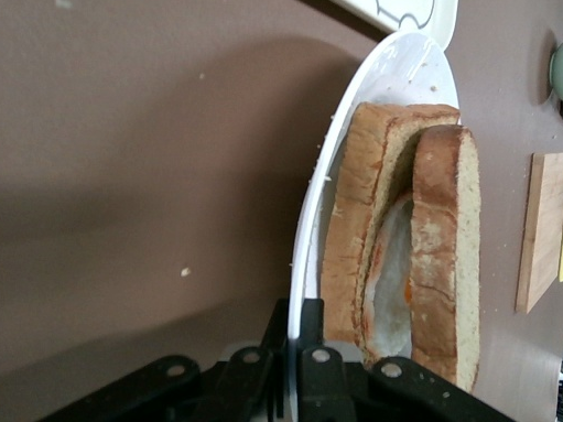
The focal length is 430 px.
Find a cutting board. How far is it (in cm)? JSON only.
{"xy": [549, 193], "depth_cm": 66.2}
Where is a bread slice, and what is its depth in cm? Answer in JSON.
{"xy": [444, 272], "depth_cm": 16.4}
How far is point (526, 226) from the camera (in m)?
0.619
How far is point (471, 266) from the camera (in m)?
0.194
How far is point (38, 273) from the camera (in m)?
0.124
